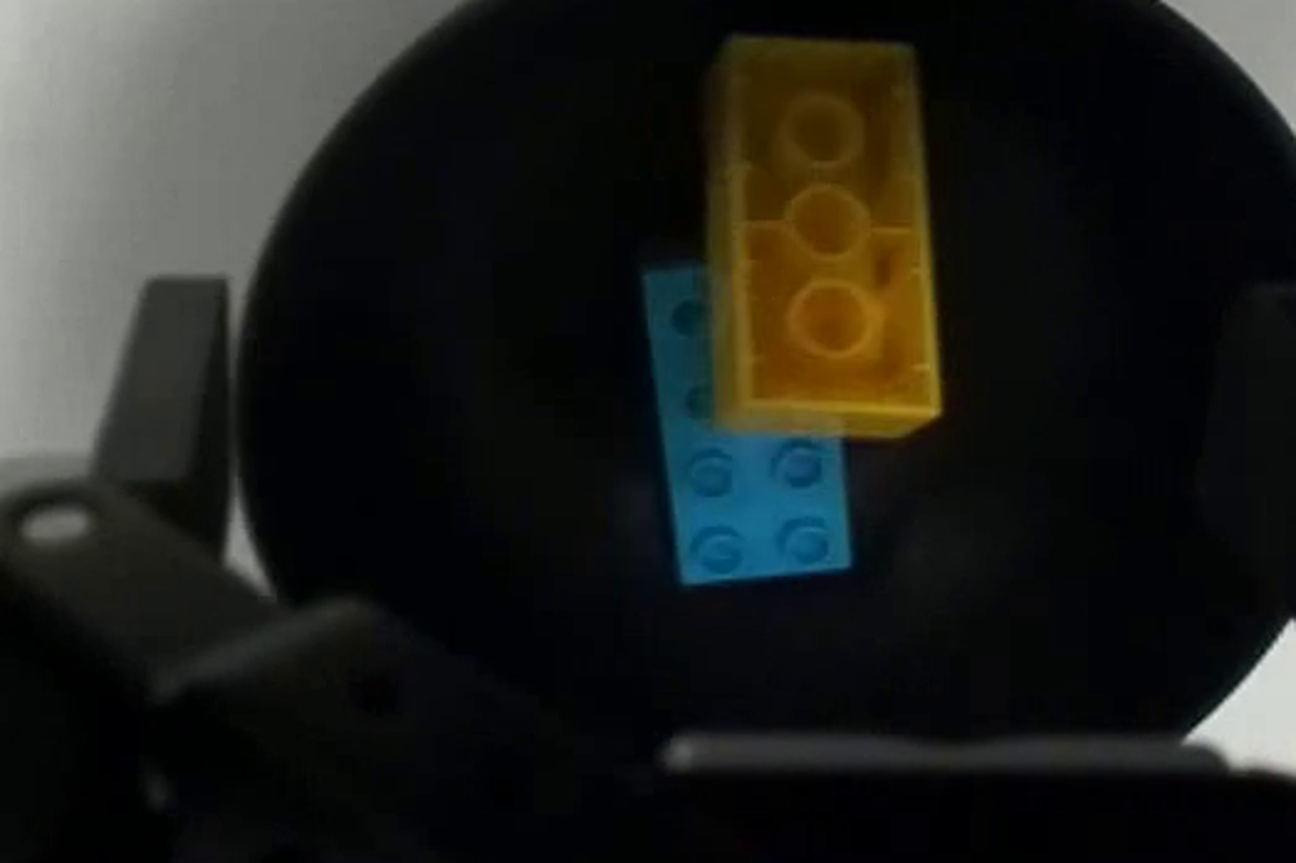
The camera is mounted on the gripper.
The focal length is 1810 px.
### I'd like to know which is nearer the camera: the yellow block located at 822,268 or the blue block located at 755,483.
yellow block

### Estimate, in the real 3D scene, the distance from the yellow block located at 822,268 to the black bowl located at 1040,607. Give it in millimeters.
88

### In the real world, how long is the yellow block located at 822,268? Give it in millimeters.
62

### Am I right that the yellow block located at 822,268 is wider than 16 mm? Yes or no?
yes

